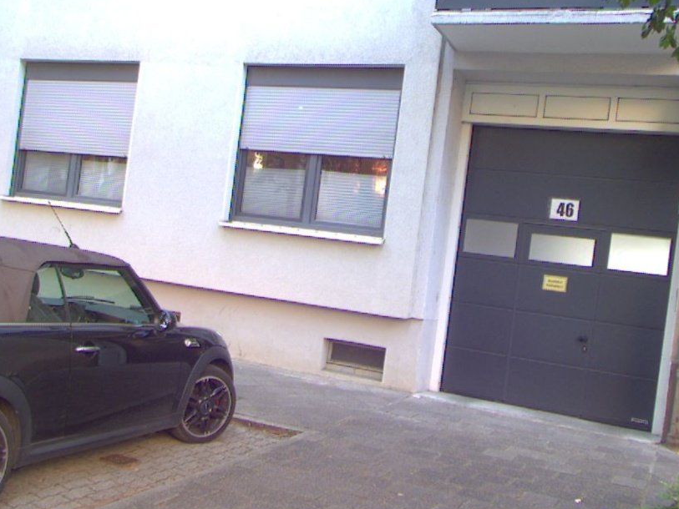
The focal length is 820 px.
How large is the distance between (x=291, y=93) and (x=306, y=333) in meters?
2.79

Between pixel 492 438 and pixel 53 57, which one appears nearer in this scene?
pixel 492 438

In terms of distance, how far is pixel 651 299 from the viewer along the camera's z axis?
8.71 metres

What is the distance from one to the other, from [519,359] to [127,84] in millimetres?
6157

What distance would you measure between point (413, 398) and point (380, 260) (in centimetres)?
151

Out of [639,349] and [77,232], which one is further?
[77,232]

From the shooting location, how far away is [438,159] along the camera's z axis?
30.0ft

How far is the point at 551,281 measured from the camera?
9.12m

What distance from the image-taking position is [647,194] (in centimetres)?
877

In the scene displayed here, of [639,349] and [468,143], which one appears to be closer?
[639,349]

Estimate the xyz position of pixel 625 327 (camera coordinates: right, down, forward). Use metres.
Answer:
(3.05, 0.75, 8.79)

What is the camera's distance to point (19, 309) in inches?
180

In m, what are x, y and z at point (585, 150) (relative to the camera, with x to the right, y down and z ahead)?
(2.69, -1.09, 9.07)

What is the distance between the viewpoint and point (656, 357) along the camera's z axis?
8658mm

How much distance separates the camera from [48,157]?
460 inches

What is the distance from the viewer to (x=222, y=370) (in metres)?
6.78

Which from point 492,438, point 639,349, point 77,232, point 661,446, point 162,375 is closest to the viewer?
point 162,375

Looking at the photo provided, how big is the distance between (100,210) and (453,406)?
5310 millimetres

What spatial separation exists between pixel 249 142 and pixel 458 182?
260cm

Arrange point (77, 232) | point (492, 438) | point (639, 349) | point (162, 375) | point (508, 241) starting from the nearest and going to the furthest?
point (162, 375) < point (492, 438) < point (639, 349) < point (508, 241) < point (77, 232)

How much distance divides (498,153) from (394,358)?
8.39 feet

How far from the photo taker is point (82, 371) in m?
4.91

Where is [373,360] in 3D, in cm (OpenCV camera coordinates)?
(40, 119, 950)
